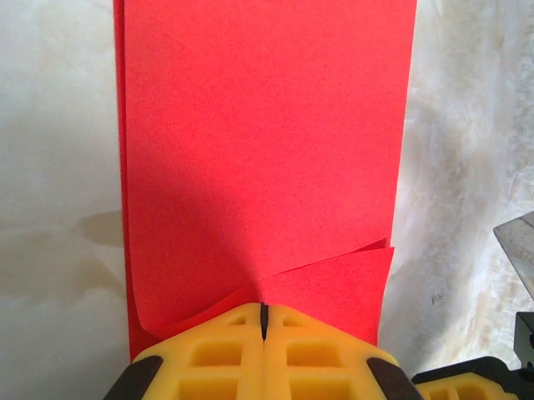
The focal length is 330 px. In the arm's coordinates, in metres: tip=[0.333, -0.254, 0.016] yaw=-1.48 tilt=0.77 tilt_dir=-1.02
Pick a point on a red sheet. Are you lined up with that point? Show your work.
Red sheet: pixel (262, 107)
Spot straight below the gripper: (256, 317)
Gap right in the image: about 0.000 m
Gap up in the image: about 0.059 m
Image right, in the arm's axes = (cos(yaw), sin(yaw)) = (cos(-1.48), sin(-1.48)) = (0.091, -0.996)
Image up, in the arm's axes = (-sin(yaw), cos(yaw)) = (0.996, 0.091)
Move = gap right * image right + gap up * image up = 0.000 * (0.091, -0.996) + 0.059 * (0.996, 0.091) = (0.059, 0.005) m
Target = tip + move = (0.333, -0.254) + (0.059, 0.005) = (0.392, -0.249) m
Length of the move = sqrt(0.059^2 + 0.005^2) = 0.059 m
Lined up (within 0.02 m)? 0.059 >= 0.02, so no
